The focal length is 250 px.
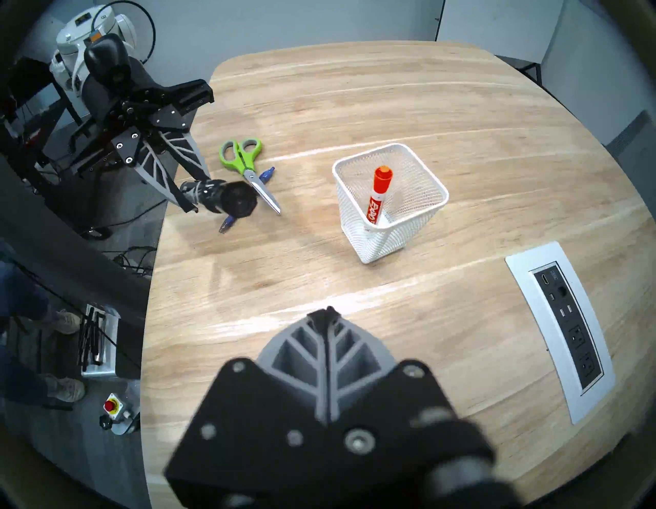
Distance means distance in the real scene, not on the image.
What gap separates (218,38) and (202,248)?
189.2 centimetres

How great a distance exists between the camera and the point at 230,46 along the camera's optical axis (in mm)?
1525

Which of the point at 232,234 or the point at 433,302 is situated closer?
the point at 433,302

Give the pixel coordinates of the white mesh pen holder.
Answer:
(390, 226)

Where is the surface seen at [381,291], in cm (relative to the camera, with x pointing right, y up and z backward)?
(7.1, -5.4, -30.8)

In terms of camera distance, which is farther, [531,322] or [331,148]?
[331,148]

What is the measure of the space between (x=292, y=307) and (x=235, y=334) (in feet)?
0.24

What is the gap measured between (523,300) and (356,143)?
36.2 cm

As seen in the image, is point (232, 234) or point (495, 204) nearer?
point (232, 234)

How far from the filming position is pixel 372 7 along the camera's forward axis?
4.792ft

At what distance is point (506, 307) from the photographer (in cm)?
29.4

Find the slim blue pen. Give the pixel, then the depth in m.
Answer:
(267, 173), 0.396 m

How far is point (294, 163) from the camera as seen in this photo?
16.52 inches

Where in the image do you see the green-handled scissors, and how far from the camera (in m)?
(247, 162), 0.403 m

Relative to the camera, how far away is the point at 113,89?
0.16 m

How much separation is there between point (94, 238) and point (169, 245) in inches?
53.00

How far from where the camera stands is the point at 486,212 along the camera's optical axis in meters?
0.37

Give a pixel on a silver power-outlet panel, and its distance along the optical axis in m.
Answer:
[560,326], 0.277 m

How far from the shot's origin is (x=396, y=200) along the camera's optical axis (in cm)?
32.2

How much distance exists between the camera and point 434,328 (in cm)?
28.6

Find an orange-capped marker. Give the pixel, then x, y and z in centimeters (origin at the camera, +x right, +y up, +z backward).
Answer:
(381,187), at (5.9, 6.3, -25.6)

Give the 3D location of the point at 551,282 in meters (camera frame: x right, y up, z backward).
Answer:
(0.325, -0.050, -0.308)
